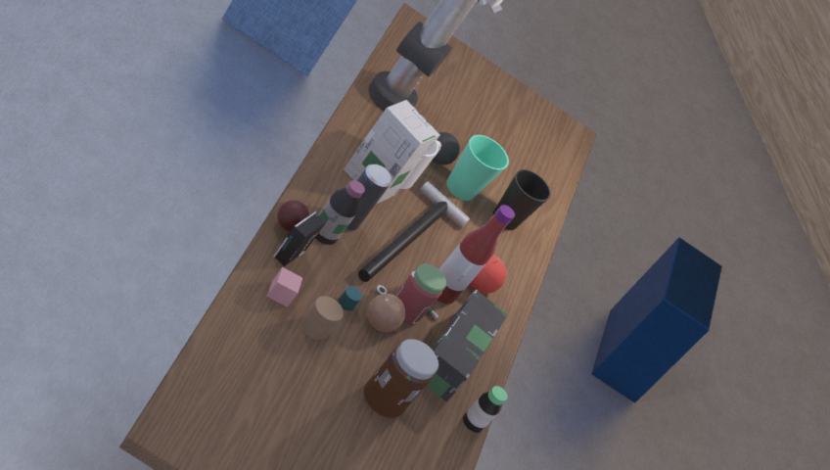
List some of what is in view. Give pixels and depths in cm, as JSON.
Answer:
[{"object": "cup", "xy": [524, 196], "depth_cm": 307.4}, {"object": "block", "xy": [285, 287], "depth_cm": 265.6}]

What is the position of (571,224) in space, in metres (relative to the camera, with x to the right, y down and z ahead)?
(0.466, -0.031, 4.709)

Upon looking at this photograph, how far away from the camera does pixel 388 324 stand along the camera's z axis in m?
2.724

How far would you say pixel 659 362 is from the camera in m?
4.204

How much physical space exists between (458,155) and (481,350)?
21.39 inches

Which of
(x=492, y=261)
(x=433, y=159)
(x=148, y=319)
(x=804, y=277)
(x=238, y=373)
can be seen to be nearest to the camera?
(x=238, y=373)

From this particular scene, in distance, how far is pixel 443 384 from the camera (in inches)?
106.81

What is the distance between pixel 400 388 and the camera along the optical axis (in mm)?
2574

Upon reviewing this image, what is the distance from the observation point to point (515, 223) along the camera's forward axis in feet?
10.277

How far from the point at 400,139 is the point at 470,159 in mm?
213

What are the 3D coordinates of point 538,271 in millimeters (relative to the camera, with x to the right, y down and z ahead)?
(244, 72, 3109)

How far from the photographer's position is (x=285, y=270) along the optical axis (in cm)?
268.0

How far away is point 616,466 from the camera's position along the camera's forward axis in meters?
4.098

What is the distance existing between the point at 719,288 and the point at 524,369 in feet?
3.282

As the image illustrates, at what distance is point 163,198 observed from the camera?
3.893m

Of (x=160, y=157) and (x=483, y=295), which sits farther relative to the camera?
(x=160, y=157)

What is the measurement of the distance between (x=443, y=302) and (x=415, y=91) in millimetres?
540

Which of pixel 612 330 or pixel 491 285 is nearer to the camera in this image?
pixel 491 285
